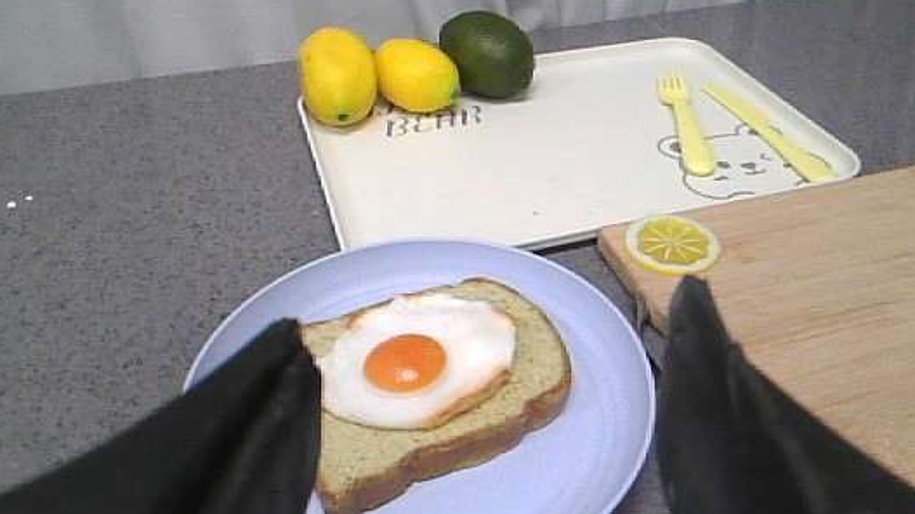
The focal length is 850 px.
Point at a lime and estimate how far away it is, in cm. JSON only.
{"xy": [488, 44], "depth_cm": 68.7}
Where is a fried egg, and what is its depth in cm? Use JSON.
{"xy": [419, 360], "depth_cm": 41.5}
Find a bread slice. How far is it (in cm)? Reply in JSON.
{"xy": [368, 466], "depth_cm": 38.0}
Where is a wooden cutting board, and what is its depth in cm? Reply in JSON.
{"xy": [884, 304], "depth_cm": 48.2}
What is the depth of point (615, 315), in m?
0.45
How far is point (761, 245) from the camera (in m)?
0.53
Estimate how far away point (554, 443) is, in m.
0.42
